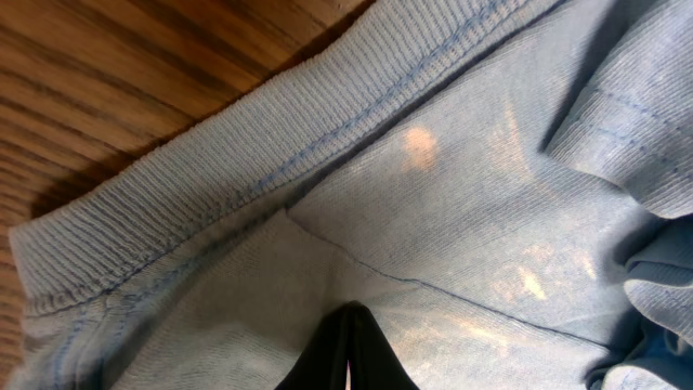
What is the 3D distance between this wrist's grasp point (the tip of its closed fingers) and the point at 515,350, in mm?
60

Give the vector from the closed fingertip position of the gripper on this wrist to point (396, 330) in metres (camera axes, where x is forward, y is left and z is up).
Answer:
(0.002, -0.015, -0.004)

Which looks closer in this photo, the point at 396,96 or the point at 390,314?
the point at 396,96

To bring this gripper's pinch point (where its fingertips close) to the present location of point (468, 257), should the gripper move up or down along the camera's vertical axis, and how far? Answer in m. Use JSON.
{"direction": "up", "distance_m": 0.018}

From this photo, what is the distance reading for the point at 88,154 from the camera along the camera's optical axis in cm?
6.4

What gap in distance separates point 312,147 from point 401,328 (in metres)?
0.058

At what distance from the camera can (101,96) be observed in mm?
60

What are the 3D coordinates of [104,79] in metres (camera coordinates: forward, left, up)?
(0.059, 0.041, 0.020)

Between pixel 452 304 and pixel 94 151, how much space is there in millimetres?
92

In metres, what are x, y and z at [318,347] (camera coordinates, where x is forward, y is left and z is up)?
(0.069, 0.006, -0.030)

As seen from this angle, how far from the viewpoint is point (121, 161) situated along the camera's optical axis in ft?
0.215

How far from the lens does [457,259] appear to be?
9.1 cm

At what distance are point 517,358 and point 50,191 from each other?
0.435 ft

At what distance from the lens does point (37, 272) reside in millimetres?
70

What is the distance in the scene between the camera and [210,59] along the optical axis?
0.198 ft

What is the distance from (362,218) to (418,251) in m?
0.018

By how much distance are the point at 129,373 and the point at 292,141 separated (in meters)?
0.070

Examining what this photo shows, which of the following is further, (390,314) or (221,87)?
(390,314)

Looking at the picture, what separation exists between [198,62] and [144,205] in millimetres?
30

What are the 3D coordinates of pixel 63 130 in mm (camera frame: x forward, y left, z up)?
(62, 50, 12)

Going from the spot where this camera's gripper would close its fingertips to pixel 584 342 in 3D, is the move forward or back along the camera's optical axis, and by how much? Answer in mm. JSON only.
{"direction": "forward", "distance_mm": 23}

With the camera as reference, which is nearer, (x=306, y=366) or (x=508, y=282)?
(x=306, y=366)

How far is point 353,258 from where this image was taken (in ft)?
0.283

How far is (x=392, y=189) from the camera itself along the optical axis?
0.080 metres

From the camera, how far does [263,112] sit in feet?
0.214
